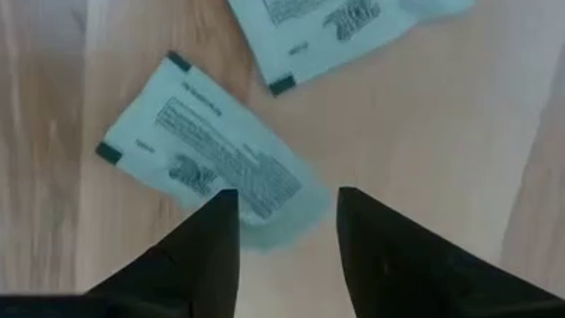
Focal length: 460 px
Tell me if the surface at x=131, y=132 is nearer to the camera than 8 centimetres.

no

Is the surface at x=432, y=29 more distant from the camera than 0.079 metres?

yes

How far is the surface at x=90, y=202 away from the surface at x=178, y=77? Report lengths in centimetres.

about 4.2 centimetres

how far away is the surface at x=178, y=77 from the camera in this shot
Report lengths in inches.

about 4.3 inches

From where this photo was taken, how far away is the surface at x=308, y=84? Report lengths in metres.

about 0.119 metres

